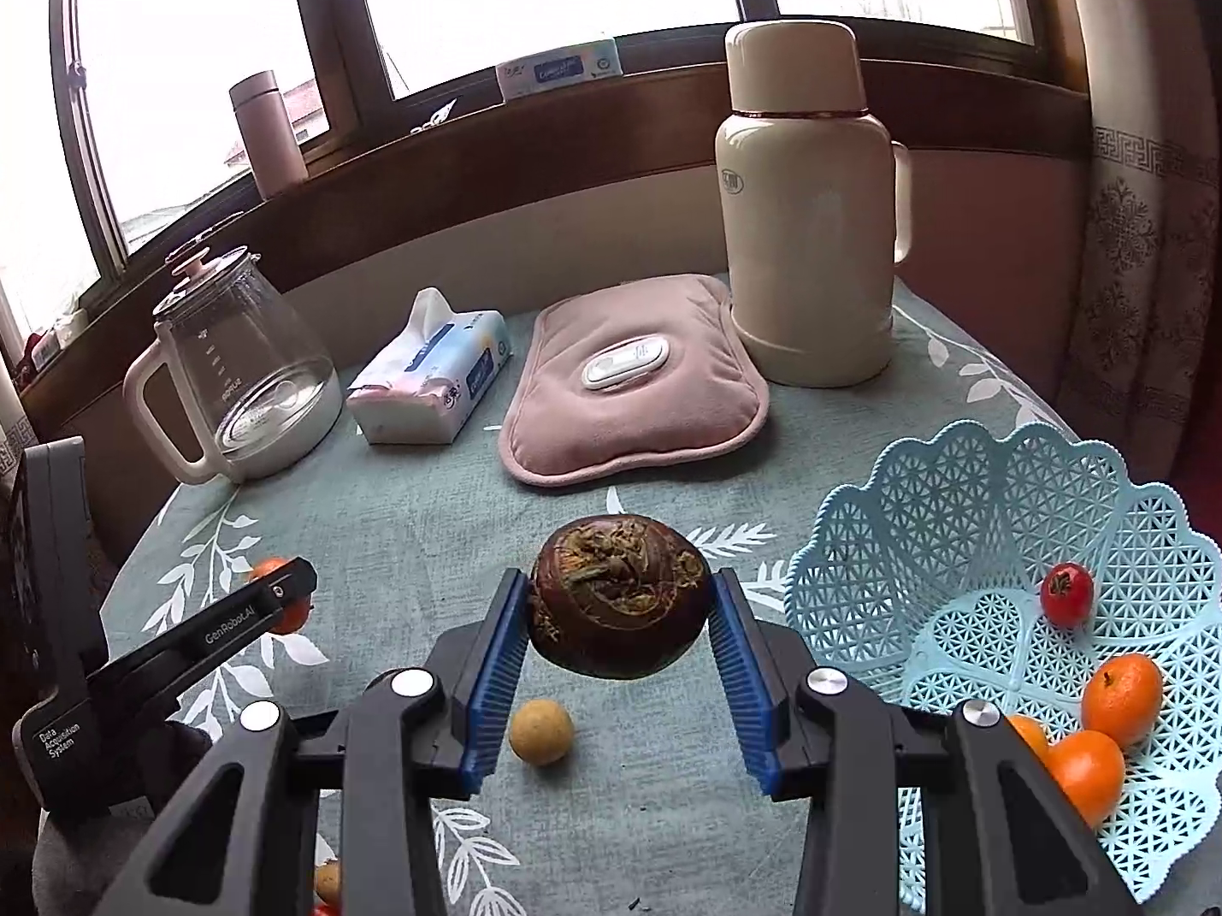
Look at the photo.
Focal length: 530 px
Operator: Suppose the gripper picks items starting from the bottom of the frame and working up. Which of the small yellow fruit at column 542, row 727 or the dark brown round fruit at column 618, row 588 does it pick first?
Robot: The small yellow fruit.
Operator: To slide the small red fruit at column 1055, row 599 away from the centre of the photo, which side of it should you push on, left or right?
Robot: Left.
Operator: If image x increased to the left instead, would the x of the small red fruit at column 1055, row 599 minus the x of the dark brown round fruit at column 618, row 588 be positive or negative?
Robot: Negative.
